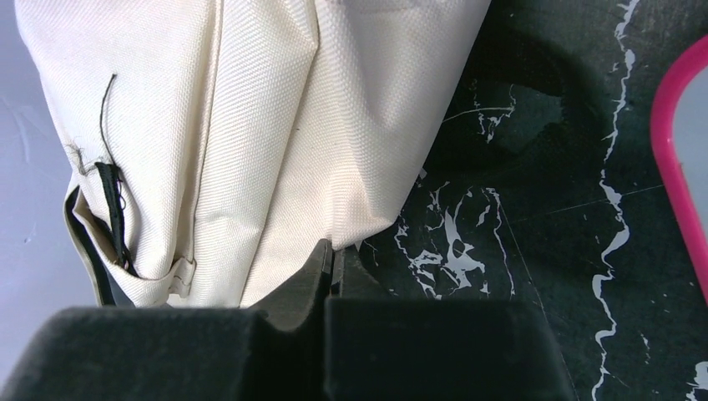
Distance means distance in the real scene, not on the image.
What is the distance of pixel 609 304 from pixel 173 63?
0.18 m

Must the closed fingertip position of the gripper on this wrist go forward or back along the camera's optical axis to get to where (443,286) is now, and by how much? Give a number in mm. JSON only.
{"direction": "forward", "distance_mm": 41}

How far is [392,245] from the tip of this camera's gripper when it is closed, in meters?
0.06

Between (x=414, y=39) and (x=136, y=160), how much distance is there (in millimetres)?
112

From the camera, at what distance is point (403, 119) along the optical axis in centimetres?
11.4

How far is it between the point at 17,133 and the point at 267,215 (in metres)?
0.61

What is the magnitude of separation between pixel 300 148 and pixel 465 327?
0.351 ft

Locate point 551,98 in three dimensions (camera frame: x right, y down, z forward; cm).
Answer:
(7.1, -3.8, 13.0)

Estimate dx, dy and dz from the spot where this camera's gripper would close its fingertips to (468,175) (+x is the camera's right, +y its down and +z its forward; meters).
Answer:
(0.059, -0.030, 0.012)

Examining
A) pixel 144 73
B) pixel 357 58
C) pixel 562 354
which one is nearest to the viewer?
pixel 357 58

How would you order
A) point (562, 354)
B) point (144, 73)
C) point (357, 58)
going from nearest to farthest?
point (357, 58) → point (144, 73) → point (562, 354)

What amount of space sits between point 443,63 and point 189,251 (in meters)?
0.13

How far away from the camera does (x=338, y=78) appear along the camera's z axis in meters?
0.10

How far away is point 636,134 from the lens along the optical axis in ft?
0.38

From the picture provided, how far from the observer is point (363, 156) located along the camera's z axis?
117 millimetres

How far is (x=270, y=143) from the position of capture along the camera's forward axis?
125mm

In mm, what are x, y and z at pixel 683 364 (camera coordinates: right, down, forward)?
(117, 57, 127)

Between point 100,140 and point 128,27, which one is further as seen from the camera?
point 100,140

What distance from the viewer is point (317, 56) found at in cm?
11.0

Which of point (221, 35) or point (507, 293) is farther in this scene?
point (507, 293)

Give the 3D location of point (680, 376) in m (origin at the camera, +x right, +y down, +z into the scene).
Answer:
(0.117, 0.062, 0.129)

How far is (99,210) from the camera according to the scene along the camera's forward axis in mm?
164

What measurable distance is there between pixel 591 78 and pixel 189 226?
162 millimetres

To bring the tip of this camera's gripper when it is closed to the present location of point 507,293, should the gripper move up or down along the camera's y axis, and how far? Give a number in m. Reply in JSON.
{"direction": "down", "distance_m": 0.024}

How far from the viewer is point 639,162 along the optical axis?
4.64 inches

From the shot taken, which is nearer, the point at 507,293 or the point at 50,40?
the point at 50,40

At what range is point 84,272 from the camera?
623mm
